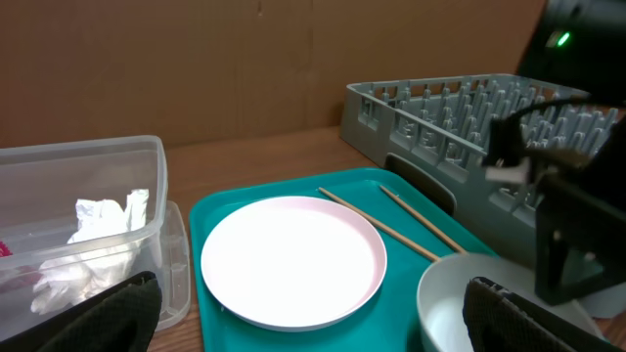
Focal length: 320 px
- the depth at the large white round plate located at (294, 258) in cm? Answer in a sentence.
- The large white round plate located at (294, 258) sits 33.8 cm from the camera.
- The large white round plate located at (294, 258), relative to the gripper: left side or right side? Answer in a sentence.
- From the hand's current position, the large white round plate located at (294, 258) is to the left.
